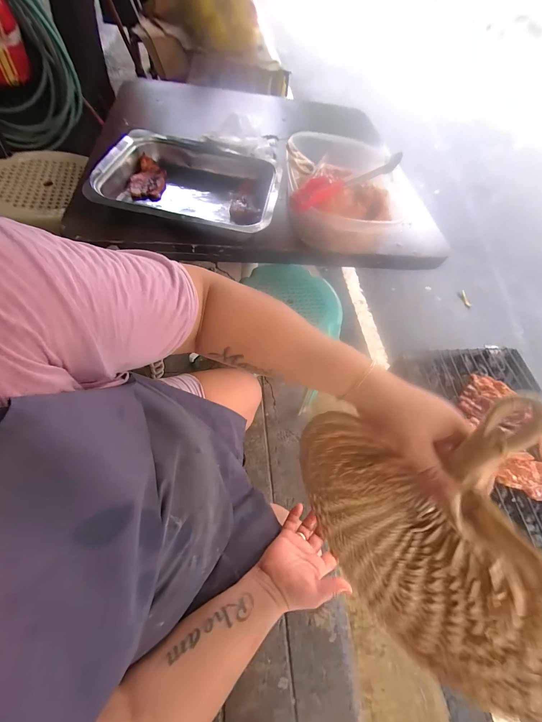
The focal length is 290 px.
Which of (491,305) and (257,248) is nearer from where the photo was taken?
(257,248)

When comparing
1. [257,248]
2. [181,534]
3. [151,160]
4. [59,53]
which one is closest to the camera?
[181,534]

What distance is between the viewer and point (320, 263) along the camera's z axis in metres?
0.614

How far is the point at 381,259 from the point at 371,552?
0.526m

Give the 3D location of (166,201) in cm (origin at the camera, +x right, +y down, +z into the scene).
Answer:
(-23.7, -36.3, 65.3)

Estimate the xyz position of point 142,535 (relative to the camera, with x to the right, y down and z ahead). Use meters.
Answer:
(-0.107, 0.145, 0.239)

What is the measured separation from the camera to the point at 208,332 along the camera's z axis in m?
0.324

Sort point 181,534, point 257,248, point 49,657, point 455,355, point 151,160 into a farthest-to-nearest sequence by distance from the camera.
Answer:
point 455,355, point 151,160, point 257,248, point 181,534, point 49,657

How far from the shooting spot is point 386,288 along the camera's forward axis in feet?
6.648

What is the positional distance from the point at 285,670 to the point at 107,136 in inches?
65.61

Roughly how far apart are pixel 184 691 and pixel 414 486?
331mm

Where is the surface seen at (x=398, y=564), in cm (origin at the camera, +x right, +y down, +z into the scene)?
(14.2, 22.8, 32.1)

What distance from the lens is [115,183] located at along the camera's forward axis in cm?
62.0

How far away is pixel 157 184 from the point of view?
25.07 inches

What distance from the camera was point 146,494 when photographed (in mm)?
252

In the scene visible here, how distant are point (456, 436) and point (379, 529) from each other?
5.71 inches

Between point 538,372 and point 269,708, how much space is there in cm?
207.6

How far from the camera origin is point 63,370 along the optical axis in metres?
0.206

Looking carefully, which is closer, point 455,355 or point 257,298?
point 257,298

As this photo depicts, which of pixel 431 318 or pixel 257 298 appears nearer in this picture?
pixel 257 298

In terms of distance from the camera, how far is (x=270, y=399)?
1.285 metres

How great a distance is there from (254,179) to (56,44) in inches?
54.93

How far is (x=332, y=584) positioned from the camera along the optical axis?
1.425 ft
